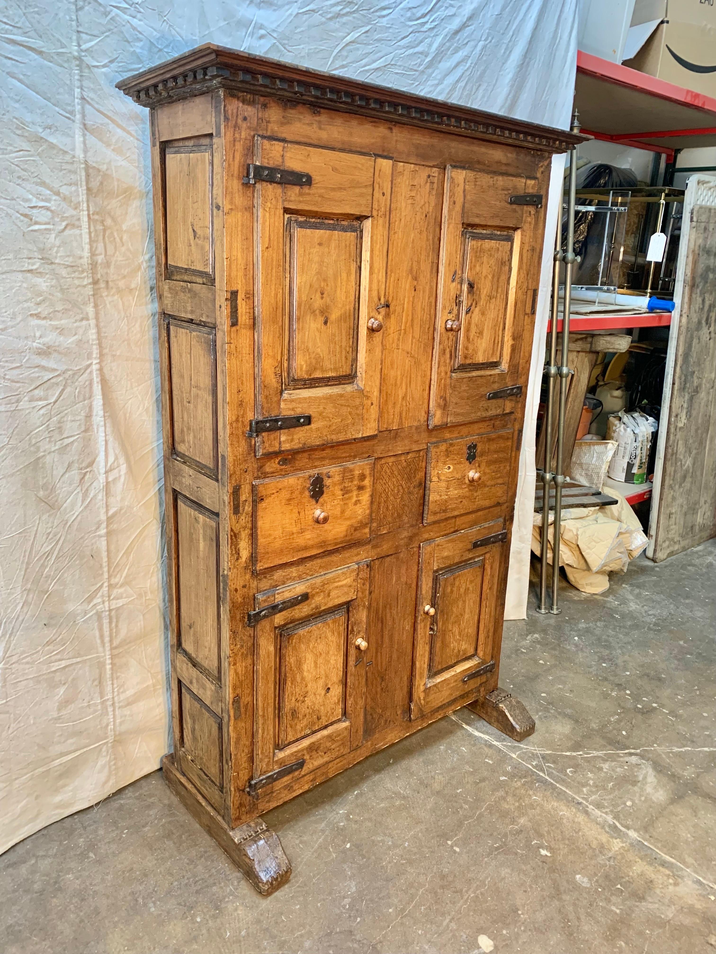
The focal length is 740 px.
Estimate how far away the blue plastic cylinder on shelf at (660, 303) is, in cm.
316.0
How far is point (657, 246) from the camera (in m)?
3.07
